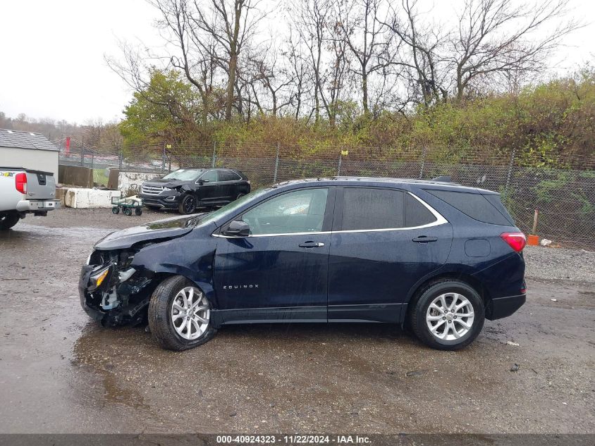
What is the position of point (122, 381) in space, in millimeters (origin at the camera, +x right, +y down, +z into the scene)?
(-1403, 1271, 3698)

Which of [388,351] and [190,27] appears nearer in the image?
[388,351]

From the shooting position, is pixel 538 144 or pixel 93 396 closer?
pixel 93 396

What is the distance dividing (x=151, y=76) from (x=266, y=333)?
24.4 metres

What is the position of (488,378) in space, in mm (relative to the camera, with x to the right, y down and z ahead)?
(1709, 1391, 4122)

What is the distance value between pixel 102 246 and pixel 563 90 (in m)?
15.5

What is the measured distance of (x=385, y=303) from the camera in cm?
458

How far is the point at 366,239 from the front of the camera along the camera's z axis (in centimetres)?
455

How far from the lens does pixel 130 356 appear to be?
4.16m

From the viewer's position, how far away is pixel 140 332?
474cm

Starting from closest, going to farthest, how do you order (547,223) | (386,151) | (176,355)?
(176,355), (547,223), (386,151)

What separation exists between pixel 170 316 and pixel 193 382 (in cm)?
74

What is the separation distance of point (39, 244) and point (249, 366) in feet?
22.2

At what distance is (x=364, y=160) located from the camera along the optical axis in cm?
1703

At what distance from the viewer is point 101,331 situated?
4721mm

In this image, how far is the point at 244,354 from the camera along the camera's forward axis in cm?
432

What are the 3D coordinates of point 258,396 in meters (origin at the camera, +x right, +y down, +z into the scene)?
(-0.30, 1.35, 3.59)

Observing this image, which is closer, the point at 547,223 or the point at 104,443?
the point at 104,443

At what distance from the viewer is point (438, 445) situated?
10.0ft

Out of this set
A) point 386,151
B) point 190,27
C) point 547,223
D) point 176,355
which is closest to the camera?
point 176,355

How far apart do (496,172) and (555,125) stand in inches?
89.9

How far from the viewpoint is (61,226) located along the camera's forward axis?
37.3ft

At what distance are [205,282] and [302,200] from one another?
1262 mm
